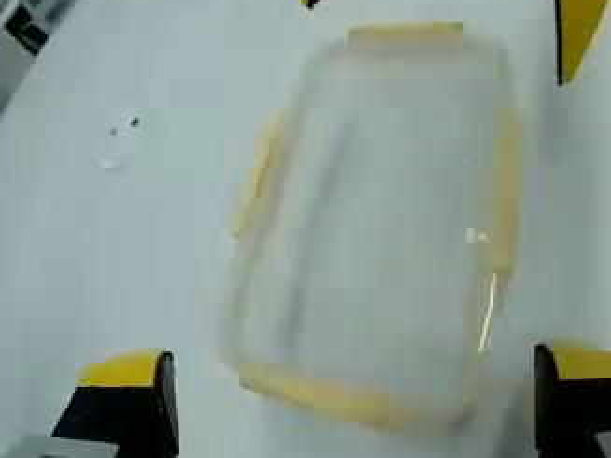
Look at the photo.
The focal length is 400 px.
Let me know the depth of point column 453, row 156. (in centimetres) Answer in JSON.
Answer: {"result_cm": 22.1}
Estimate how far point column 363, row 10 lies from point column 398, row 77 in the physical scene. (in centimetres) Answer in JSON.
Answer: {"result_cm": 9.3}
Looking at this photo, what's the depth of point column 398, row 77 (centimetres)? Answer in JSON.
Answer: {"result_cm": 25.8}
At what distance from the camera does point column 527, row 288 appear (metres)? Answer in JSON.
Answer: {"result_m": 0.179}
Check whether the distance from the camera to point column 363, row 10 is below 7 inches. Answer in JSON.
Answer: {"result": false}
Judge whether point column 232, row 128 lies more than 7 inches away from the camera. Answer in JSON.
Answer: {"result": true}
